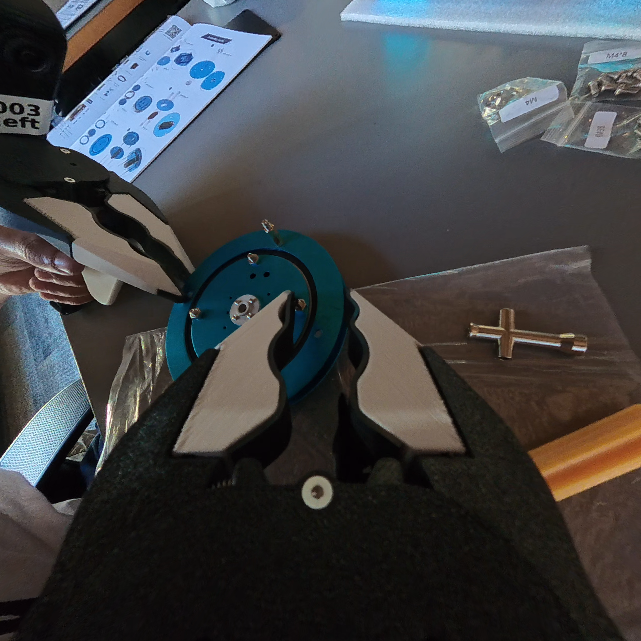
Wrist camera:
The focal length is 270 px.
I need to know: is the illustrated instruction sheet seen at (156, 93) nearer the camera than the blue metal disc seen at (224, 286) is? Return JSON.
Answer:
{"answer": false}
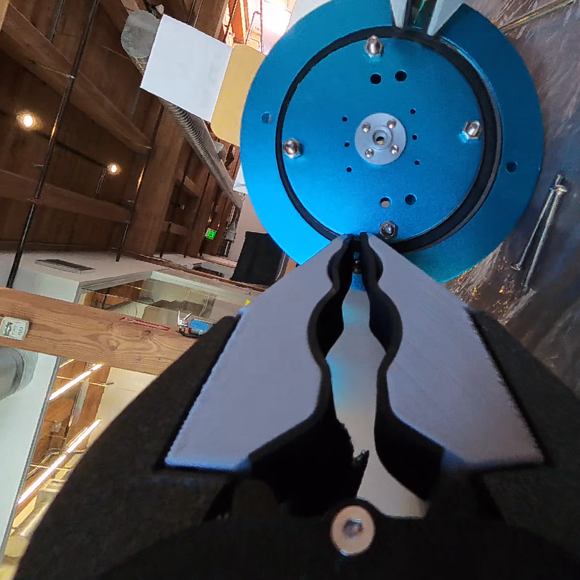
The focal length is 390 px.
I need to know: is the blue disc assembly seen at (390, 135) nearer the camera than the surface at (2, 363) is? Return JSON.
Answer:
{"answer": true}
